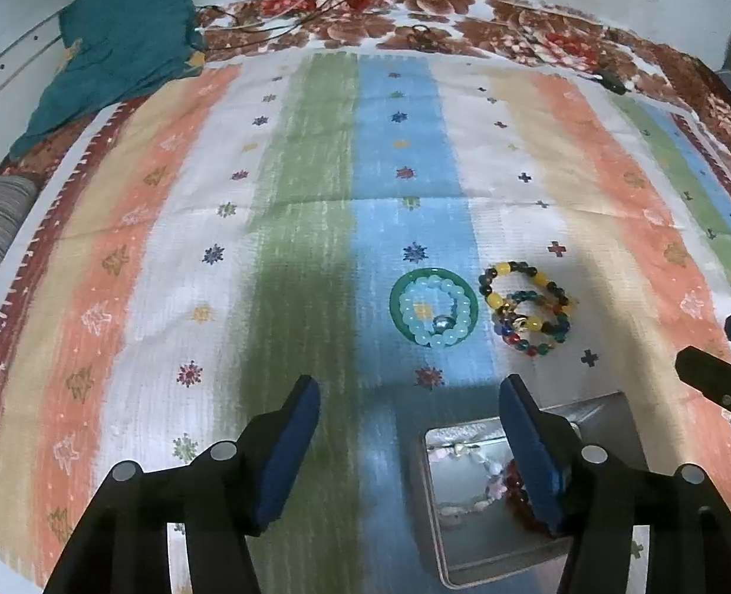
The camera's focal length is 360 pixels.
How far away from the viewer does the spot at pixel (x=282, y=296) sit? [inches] 11.7 inches
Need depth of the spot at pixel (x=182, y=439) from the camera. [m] 0.231 meters
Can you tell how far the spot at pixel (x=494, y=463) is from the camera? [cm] 22.3 centimeters
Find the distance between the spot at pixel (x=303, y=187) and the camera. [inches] 14.4 inches
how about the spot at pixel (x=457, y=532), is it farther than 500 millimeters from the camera no
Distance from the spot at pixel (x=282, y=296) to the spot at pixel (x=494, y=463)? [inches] 8.3 inches
